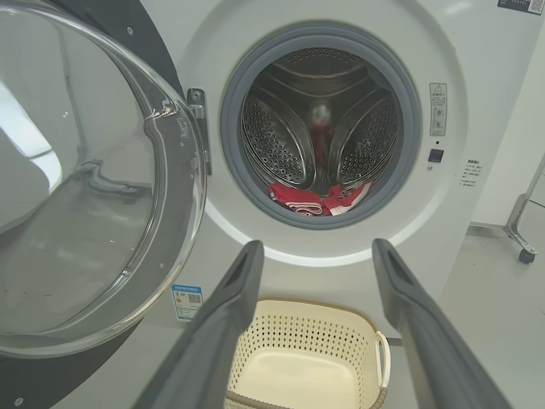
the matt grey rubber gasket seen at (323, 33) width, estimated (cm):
33
